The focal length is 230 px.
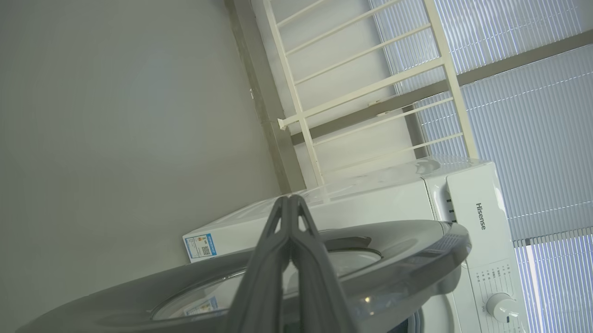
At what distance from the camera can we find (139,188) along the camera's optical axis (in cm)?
58.5

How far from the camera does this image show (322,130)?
49.11 inches

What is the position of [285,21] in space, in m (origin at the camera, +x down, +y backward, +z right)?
(-0.710, -1.143, -0.052)

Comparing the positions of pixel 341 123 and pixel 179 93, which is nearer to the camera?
pixel 179 93

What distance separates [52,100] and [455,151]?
140.6 cm

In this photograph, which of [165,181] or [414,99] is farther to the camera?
[414,99]

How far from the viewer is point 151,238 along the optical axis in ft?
1.91

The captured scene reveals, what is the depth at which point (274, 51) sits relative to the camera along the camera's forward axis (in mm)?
1274

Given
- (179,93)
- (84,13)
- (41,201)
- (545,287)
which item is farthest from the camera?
(545,287)

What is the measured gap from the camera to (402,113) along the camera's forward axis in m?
1.11

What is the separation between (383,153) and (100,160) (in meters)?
1.12

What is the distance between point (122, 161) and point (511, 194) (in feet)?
5.20

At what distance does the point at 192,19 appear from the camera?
3.075 ft

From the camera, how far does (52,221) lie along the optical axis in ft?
1.36

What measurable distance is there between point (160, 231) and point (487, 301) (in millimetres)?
767

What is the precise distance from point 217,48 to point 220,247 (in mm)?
895

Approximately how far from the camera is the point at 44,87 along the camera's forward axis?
44.6 centimetres

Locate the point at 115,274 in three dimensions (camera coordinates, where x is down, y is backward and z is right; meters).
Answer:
(0.254, -0.487, -0.399)

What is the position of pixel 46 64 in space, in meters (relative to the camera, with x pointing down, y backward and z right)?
(-0.210, -0.457, -0.536)

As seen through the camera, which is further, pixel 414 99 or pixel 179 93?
pixel 414 99

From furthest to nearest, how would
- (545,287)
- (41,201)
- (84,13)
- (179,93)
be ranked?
(545,287)
(179,93)
(84,13)
(41,201)

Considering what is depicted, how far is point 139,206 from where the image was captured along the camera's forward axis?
575 mm

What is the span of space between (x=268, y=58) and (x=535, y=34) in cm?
127.8
